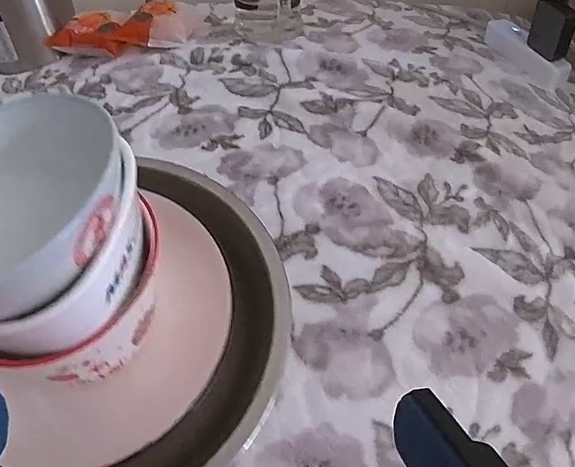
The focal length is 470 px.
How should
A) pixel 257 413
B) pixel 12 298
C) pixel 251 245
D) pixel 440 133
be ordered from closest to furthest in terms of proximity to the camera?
pixel 12 298 → pixel 257 413 → pixel 251 245 → pixel 440 133

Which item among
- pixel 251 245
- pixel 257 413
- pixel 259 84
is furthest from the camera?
pixel 259 84

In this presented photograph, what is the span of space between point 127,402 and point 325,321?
0.448 feet

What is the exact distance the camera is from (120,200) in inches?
6.49

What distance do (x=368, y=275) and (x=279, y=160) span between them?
127 mm

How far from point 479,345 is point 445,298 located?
1.58 inches

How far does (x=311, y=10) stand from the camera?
570 mm

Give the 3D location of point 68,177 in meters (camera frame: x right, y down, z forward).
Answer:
(-0.094, -0.025, 0.186)

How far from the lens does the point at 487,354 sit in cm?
27.7

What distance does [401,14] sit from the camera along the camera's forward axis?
57.3 cm

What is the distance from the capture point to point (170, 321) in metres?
0.23

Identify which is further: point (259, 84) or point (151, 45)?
point (151, 45)

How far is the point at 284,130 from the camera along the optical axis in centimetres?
40.8

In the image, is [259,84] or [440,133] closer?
[440,133]

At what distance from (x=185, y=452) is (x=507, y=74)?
0.52 metres

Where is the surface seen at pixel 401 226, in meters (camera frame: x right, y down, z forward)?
(0.085, -0.005, 0.341)

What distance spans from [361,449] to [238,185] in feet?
0.71

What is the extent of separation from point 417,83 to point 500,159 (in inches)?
4.92

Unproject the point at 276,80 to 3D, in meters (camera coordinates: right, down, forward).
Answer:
(-0.007, -0.154, 0.458)

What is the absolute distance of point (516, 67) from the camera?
0.51 m

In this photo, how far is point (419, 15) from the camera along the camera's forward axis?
22.67 inches

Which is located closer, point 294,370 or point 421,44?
point 294,370

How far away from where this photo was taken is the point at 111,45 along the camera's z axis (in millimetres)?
482
